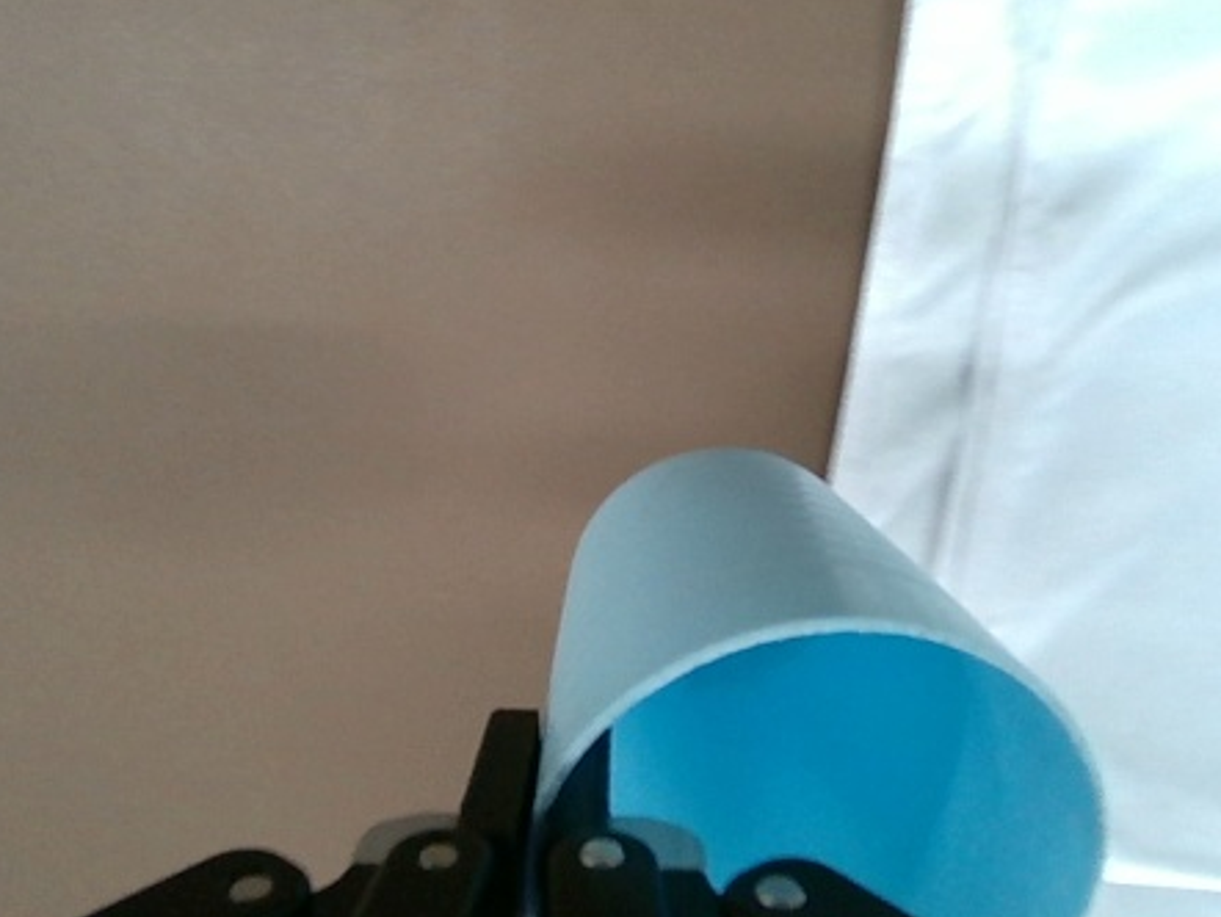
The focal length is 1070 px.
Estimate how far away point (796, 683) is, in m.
0.22
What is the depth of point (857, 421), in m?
0.37
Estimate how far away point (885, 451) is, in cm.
37.1
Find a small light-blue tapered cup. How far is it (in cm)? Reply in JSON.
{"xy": [799, 702], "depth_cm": 21.3}
